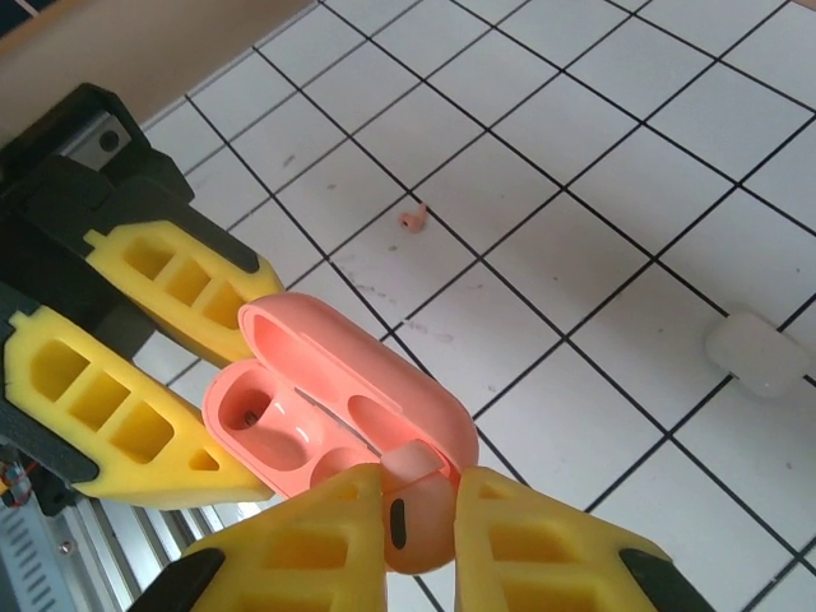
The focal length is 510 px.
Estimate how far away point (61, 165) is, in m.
0.12
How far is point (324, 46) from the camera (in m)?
0.58
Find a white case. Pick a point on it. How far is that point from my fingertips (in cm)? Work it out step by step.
Where the fingertips would meet: at (418, 497), depth ≈ 9.3 cm
White case: at (759, 355), depth ≈ 34.8 cm
Ahead = object depth - fingertip depth = 34.8 - 9.3 = 25.5 cm
Right of the fingertips ≈ 24.4 cm
Down from the fingertips ≈ -0.4 cm
Straight-line distance = sqrt(ahead^2 + right^2 + down^2) = sqrt(25.5^2 + 24.4^2 + (-0.4)^2) = 35.3 cm
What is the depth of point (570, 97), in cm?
48.6
